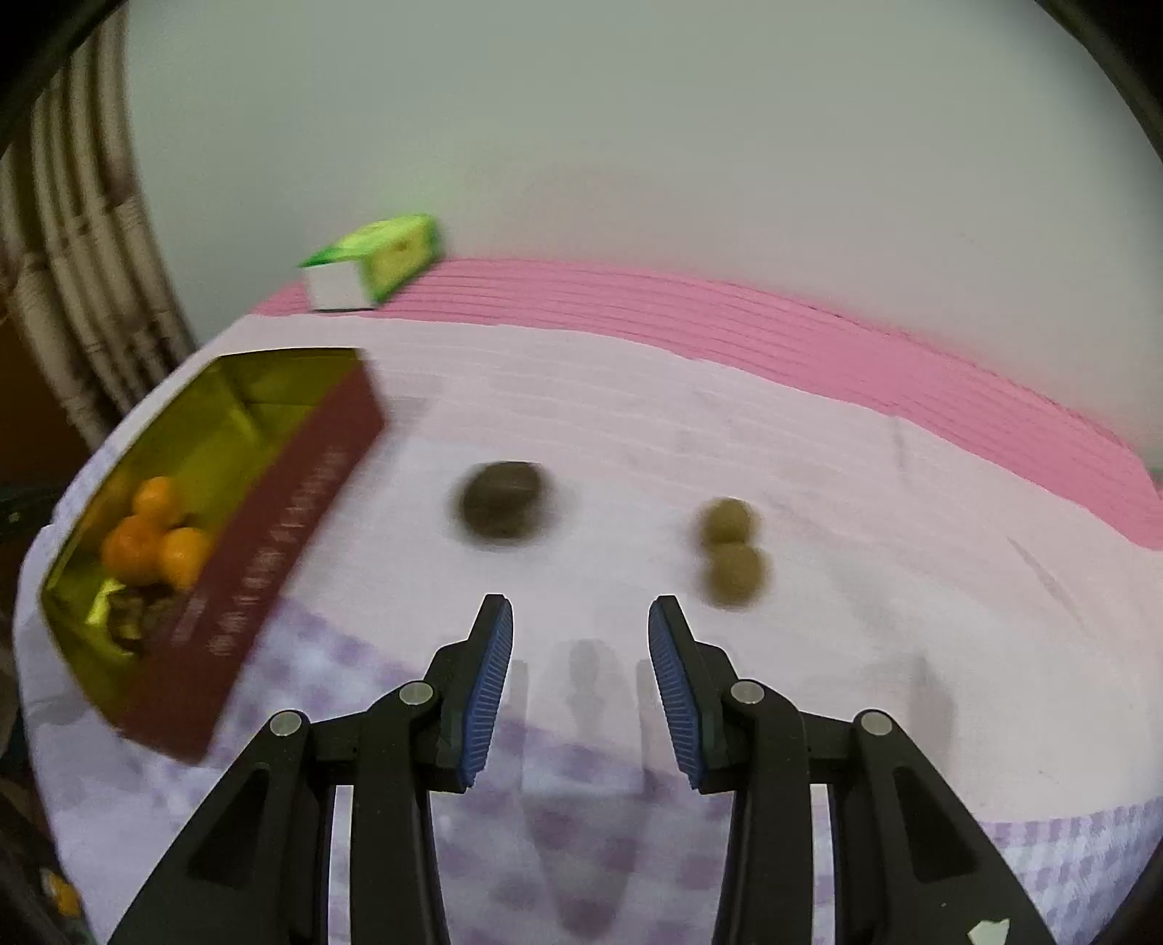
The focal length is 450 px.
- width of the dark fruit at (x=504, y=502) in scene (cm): 3.8
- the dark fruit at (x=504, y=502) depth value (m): 0.177
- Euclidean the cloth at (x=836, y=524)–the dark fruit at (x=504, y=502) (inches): 6.2
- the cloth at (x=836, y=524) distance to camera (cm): 19.2
